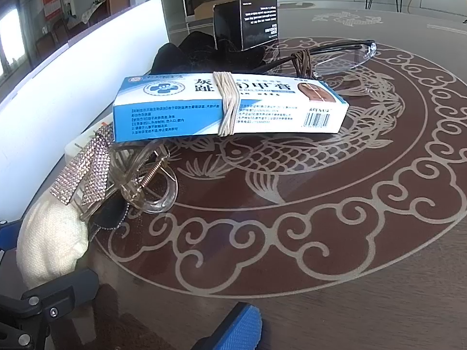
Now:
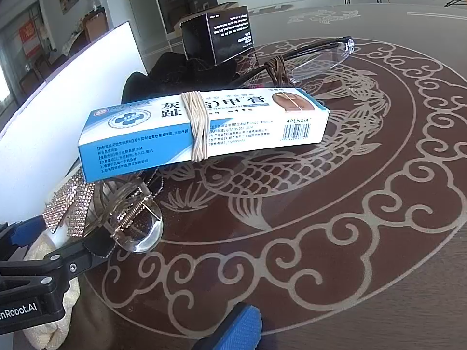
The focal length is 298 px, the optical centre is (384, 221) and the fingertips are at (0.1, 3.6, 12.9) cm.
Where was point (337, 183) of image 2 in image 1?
[350, 171]
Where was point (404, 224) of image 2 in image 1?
[408, 213]
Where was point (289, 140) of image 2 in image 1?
[309, 127]
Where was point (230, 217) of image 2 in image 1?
[246, 189]
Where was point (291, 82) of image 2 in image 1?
[313, 75]
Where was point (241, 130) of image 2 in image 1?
[267, 113]
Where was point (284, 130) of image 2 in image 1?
[306, 117]
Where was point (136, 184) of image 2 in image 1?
[154, 151]
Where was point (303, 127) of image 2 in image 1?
[324, 116]
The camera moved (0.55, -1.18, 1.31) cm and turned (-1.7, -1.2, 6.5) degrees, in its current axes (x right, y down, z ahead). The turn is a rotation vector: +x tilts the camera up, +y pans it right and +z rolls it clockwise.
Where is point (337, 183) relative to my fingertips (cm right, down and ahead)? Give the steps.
Same point in image 1: (350, 171)
Lens distortion: small
Without the rotation = (350, 171) rotated by (1.7, 1.2, -6.5) degrees = (350, 166)
Disparity in y = 166 - 183 = -17 px
Pixels from centre = 166 - 221 = -55 px
Depth = (focal length * move down - pixels from centre * move ahead) / disparity = (298 * (-1.18) - (-55) * 1.31) / (-17) = (-351.64 - (-72.05)) / (-17) = -279.59 / (-17) = 16.4 cm
Right of the camera = (x - centre x) * depth / focal length = (337 - 384) * 16.4 / 298 = -2.6 cm
Down from the camera = (y - centre y) * depth / focal length = (183 - 221) * 16.4 / 298 = -2.1 cm
Offset = (right, down, depth) - fingertips = (-2.6, -2.1, 16.4) - (0.1, 3.6, 12.9) = (-2.7, -5.7, 3.5) cm
If I closed now, would that point be between the fingertips? no
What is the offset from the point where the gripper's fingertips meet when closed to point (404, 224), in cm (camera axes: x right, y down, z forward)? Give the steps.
Same point in image 1: (408, 213)
Lens distortion: small
Without the rotation = (408, 213) rotated by (1.7, 1.2, -6.5) degrees = (413, 201)
Disparity in y = 201 - 224 = -23 px
Pixels from centre = 201 - 221 = -20 px
Depth = (focal length * move down - pixels from centre * move ahead) / disparity = (298 * (-1.18) - (-20) * 1.31) / (-23) = (-351.64 - (-26.2)) / (-23) = -325.44 / (-23) = 14.1 cm
Right of the camera = (x - centre x) * depth / focal length = (404 - 384) * 14.1 / 298 = 0.9 cm
Down from the camera = (y - centre y) * depth / focal length = (224 - 221) * 14.1 / 298 = 0.1 cm
Offset = (right, down, depth) - fingertips = (0.9, 0.1, 14.1) - (0.1, 3.6, 12.9) = (0.8, -3.5, 1.2) cm
If I closed now, would that point be between the fingertips? no
